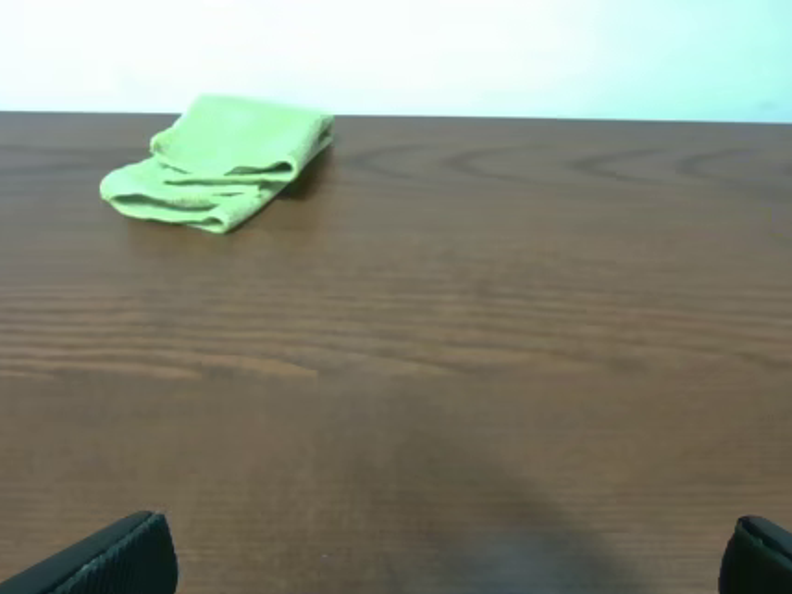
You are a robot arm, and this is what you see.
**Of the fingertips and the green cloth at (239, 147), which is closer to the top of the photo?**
the green cloth at (239, 147)

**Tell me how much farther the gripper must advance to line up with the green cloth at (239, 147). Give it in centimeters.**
40.8

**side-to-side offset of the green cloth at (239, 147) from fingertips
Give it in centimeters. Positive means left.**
15.8

